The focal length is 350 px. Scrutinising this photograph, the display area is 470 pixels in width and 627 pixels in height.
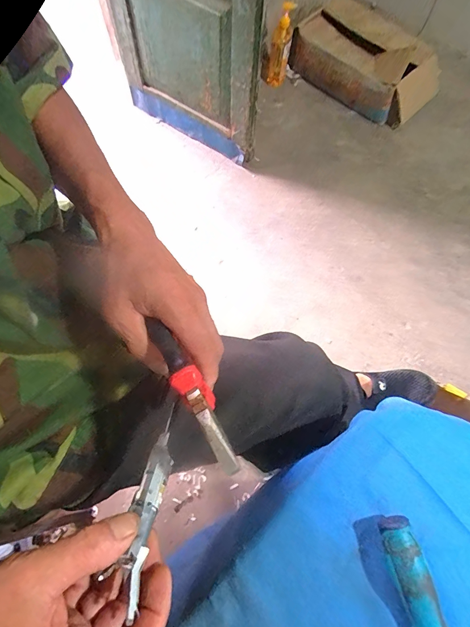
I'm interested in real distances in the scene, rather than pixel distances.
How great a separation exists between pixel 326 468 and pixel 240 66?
3.559 feet

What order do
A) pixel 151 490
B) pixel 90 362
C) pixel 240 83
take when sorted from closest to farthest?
pixel 151 490
pixel 90 362
pixel 240 83

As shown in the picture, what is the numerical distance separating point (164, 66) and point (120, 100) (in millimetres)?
294

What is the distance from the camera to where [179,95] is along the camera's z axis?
1.221 meters

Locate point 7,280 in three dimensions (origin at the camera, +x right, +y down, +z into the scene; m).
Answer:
(-0.155, -0.022, 0.236)

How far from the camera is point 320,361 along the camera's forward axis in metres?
0.396

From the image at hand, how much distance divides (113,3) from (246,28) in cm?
49.3

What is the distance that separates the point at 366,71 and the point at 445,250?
30.04 inches

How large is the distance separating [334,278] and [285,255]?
0.175m

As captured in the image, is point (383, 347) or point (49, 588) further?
point (383, 347)

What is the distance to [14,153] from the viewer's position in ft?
0.883

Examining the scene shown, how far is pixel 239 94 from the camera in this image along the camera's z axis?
1.076 metres

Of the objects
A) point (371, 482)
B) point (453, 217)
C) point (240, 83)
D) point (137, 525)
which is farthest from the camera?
point (453, 217)

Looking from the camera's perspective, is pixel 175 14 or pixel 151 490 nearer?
pixel 151 490

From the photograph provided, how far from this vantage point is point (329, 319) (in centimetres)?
106.4

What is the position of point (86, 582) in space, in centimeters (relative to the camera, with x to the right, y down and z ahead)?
(-10.2, 18.6, 23.3)

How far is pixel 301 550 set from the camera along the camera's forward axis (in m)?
0.292

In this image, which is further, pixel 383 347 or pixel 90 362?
pixel 383 347

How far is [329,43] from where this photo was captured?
1.421 m

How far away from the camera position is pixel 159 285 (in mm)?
268

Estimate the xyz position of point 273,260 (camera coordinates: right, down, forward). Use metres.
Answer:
(0.126, -0.172, 1.150)

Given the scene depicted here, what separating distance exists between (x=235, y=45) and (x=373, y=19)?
3.460 feet

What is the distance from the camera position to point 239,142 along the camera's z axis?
1201 mm
